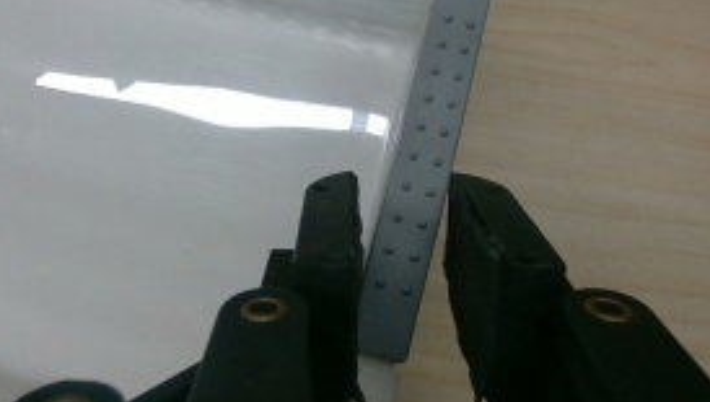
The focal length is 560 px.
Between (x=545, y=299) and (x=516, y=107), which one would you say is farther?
(x=516, y=107)

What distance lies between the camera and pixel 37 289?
7.14 inches

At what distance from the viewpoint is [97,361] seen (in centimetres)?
17.7

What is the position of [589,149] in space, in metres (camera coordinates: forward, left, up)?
(0.191, -0.080, 0.018)

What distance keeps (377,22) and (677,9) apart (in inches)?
4.37

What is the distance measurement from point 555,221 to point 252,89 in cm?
11.2

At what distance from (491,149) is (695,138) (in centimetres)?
7.0

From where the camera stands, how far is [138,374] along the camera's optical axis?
0.17 metres

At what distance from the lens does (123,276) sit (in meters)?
0.18

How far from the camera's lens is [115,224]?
18.5 centimetres

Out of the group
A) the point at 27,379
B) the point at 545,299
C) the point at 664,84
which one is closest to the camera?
the point at 545,299

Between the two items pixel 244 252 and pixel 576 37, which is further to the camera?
pixel 576 37

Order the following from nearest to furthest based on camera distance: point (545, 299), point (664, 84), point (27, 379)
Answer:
point (545, 299) < point (27, 379) < point (664, 84)

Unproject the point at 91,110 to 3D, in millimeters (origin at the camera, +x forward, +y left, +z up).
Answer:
(194, 92, 32)

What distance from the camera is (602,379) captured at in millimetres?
60

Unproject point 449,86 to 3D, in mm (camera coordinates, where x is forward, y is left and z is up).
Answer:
(100, -17, 20)

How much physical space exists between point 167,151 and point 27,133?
0.05m

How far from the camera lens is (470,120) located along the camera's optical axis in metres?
0.20

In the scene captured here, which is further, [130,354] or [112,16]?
[112,16]

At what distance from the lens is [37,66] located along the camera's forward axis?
0.20 m

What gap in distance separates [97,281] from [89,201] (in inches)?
1.06

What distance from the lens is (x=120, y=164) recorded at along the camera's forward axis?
0.620 feet

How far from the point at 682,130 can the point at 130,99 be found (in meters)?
0.19
